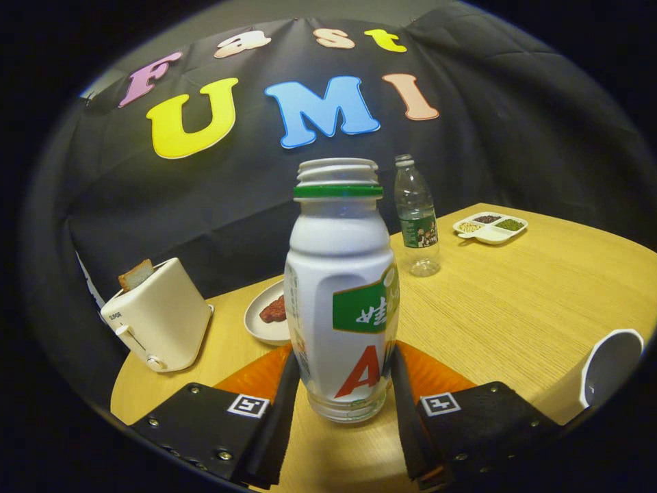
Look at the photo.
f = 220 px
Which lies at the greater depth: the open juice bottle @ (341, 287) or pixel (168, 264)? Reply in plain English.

Out of the open juice bottle @ (341, 287) and pixel (168, 264), the one further from the camera is pixel (168, 264).

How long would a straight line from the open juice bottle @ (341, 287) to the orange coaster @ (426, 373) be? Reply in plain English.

The vector from the open juice bottle @ (341, 287) to the orange coaster @ (426, 373) has a length of 7.1 cm.

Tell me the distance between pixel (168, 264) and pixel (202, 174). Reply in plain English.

As the crow flies, pixel (168, 264) to pixel (202, 174) is 35.9 cm.

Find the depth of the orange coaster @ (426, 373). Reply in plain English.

The camera sees the orange coaster @ (426, 373) at a depth of 8.6 cm.

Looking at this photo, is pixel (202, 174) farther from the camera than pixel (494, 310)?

yes

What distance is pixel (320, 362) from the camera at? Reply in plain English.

Pixel (320, 362) has a depth from the camera of 9.4 cm.

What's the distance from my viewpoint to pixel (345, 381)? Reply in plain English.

The camera sees pixel (345, 381) at a depth of 9.7 cm.

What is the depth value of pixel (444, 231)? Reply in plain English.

The estimated depth of pixel (444, 231) from the camera is 52.3 cm.

